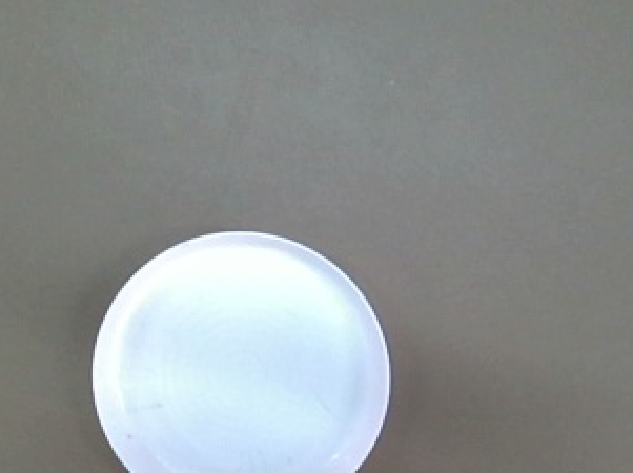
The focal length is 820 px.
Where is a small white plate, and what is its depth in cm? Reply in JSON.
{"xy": [238, 360], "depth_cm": 51.9}
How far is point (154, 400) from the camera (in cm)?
52.6
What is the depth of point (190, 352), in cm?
51.9
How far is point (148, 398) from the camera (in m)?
0.525
